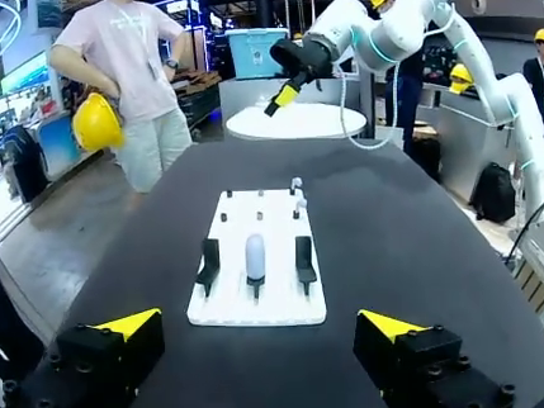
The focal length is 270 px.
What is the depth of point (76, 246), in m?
1.541
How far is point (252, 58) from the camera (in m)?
1.350
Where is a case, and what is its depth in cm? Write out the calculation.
Pixel: (255, 255)
Opposite edges: (255, 233), (255, 285)
Size in pixels = 285 - 233 = 52 px
Real size ≈ 5.9 cm
Depth = focal length * real size / size in pixels = 270 * 5.9 / 52 = 30.6 cm
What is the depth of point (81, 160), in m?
2.813
